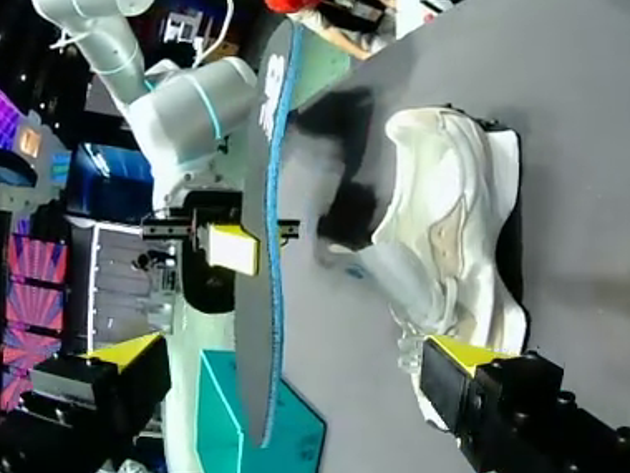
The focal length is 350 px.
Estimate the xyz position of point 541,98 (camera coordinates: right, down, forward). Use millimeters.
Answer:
(213, -125, 260)

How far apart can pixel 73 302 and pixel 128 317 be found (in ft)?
3.636

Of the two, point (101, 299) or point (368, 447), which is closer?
point (368, 447)

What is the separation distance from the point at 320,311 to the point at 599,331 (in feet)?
1.450

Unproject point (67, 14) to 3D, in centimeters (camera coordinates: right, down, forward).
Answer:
(-33.5, -29.2, 31.1)

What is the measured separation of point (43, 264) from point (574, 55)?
698.6 cm

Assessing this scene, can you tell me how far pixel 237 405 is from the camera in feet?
1.756

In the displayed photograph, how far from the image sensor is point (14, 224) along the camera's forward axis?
458.4cm

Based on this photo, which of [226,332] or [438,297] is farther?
[226,332]

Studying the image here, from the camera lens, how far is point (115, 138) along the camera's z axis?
5290 millimetres

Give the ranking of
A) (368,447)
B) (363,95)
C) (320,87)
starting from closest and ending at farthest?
1. (368,447)
2. (363,95)
3. (320,87)

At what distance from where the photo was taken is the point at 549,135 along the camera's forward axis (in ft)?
0.829

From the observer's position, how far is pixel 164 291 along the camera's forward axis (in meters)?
6.166

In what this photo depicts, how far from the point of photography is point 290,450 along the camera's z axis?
19.10 inches

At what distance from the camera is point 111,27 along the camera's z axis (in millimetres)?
386

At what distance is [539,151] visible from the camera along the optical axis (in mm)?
264

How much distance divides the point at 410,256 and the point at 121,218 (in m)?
6.457

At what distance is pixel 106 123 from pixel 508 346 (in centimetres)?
655.7

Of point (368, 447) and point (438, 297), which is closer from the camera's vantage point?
point (438, 297)

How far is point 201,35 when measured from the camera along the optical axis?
4.626 m

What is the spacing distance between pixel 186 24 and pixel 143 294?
15.694 feet

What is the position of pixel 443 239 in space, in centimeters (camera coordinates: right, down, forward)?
(9.0, 0.3, 23.4)

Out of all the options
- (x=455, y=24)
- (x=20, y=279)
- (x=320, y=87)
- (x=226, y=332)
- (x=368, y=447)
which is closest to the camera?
(x=455, y=24)
